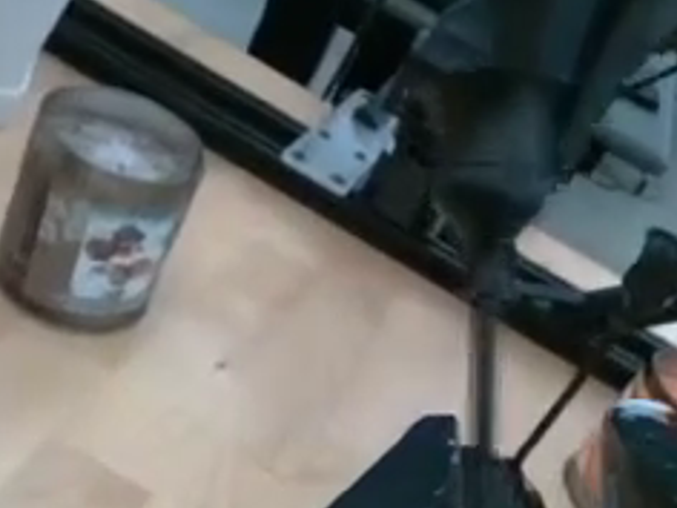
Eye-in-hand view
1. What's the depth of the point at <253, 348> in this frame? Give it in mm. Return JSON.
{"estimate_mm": 491}
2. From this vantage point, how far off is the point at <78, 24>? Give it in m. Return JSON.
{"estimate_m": 0.668}
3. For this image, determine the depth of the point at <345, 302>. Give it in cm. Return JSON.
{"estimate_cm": 56.1}
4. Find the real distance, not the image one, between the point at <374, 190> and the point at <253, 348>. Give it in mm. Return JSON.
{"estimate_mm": 186}
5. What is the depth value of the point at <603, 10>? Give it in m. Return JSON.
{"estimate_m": 0.195}
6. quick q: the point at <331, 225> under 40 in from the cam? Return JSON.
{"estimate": true}
